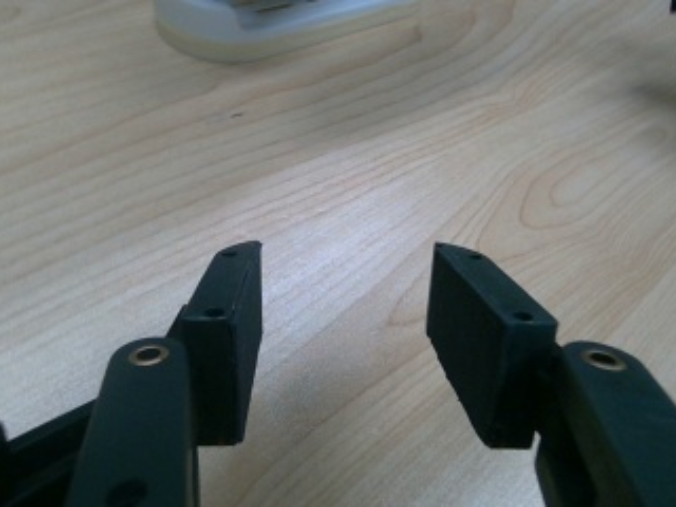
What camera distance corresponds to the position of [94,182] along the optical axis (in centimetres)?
15.3

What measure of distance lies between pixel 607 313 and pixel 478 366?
10.9 cm

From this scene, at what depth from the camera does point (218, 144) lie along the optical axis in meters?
0.177

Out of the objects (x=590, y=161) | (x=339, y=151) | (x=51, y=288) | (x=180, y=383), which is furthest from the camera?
(x=590, y=161)

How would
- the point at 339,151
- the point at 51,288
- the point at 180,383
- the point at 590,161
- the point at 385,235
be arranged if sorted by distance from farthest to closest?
the point at 590,161 → the point at 339,151 → the point at 385,235 → the point at 51,288 → the point at 180,383

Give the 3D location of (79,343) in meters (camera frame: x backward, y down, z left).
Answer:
(-0.120, 0.025, 0.071)

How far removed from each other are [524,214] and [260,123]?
11.3 cm

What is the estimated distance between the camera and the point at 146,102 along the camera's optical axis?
18.3 cm

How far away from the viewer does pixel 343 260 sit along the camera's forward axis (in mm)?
156

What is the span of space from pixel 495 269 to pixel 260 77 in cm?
16.0

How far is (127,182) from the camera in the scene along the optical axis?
15.6 centimetres

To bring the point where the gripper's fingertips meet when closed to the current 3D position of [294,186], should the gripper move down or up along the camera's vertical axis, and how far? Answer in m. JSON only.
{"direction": "up", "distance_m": 0.033}

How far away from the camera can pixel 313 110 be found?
0.201 meters

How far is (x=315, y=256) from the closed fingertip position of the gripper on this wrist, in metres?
0.042

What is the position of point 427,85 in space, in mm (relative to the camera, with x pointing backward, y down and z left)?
(-232, -84, -44)

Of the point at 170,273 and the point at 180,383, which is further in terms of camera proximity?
the point at 170,273

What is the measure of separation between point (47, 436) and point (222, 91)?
16.8 centimetres

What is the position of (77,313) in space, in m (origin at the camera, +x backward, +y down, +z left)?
(-0.125, 0.017, 0.074)

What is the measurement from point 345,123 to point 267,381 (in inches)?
4.75

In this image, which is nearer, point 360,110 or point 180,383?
point 180,383

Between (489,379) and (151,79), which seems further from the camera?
(151,79)

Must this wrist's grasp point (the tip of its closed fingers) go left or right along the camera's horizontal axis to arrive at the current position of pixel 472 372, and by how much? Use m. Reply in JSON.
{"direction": "right", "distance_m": 0.023}

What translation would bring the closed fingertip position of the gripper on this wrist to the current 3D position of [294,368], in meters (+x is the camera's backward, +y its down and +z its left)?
(-0.016, 0.025, 0.013)

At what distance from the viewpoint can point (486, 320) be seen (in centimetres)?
7.8

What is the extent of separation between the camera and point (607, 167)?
0.219 meters

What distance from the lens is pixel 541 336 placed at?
7.3 centimetres

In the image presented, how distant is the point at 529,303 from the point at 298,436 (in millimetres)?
70
